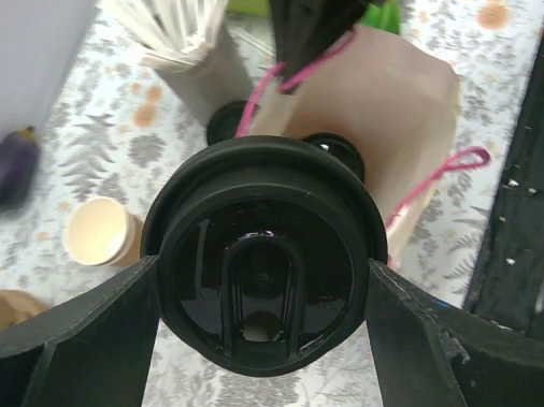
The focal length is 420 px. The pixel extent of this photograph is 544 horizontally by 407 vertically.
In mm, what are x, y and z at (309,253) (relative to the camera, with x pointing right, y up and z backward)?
(12, -16, -135)

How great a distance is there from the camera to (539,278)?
489 mm

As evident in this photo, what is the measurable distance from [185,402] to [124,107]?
0.463 meters

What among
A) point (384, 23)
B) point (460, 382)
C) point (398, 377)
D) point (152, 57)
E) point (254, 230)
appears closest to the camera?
point (460, 382)

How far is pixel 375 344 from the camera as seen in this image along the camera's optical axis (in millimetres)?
132

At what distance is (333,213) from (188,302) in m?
0.057

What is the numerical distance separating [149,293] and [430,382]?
0.277 ft

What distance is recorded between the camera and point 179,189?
14.0 centimetres

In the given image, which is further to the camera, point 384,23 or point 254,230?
point 384,23

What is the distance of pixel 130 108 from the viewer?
2.261 feet

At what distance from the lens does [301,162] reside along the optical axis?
13.7cm

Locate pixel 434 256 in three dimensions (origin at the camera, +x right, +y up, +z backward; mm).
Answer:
(202, -65, -521)

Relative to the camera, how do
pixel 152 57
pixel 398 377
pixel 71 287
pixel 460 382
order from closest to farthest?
pixel 460 382
pixel 398 377
pixel 152 57
pixel 71 287

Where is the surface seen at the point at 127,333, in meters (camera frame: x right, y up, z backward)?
(-0.038, -0.034, -0.110)

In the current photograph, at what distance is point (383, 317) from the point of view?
123 mm

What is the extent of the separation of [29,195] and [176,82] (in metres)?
0.357

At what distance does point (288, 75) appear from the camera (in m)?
0.297

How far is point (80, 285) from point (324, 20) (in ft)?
1.740

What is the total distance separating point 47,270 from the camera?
640 millimetres

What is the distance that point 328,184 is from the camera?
139 millimetres

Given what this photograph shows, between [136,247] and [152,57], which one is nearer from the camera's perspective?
[152,57]

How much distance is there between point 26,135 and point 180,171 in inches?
25.87

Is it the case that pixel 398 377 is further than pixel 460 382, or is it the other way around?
pixel 398 377
